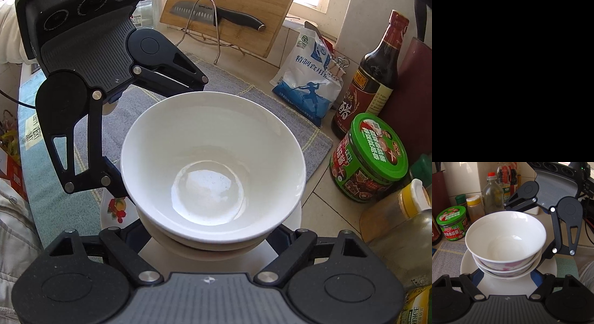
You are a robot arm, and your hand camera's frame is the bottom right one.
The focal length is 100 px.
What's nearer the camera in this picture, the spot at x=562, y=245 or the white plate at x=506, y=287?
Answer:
The spot at x=562, y=245.
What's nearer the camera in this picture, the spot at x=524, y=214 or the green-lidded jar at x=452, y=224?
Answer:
The spot at x=524, y=214.
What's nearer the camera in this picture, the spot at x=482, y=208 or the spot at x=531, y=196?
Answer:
The spot at x=531, y=196.
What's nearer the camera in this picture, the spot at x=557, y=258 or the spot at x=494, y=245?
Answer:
The spot at x=494, y=245.
